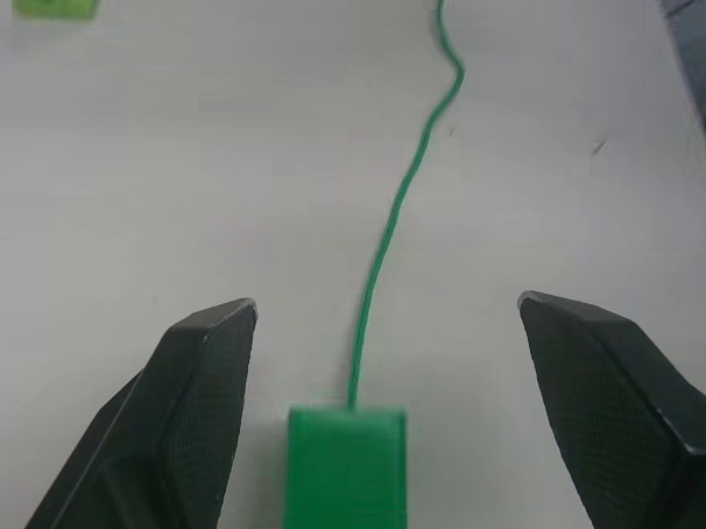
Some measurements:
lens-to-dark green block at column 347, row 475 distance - 95 millimetres
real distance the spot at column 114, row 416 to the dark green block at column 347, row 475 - 51 millimetres
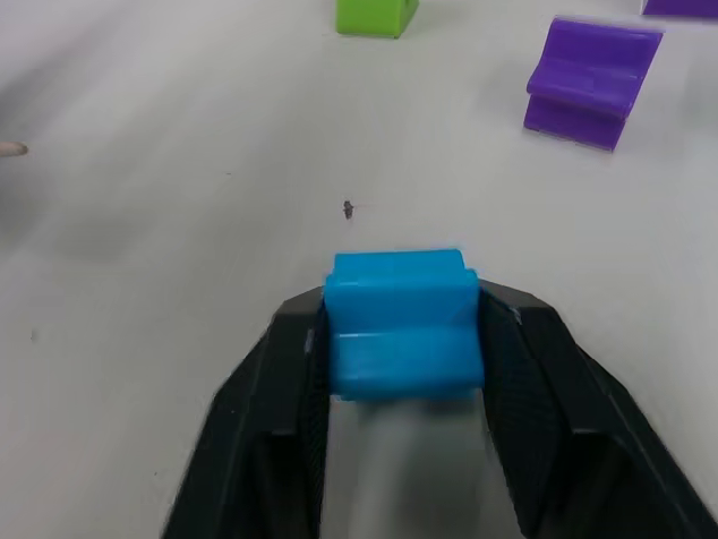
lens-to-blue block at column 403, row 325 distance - 88 millimetres
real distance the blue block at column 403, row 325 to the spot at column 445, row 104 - 102 millimetres
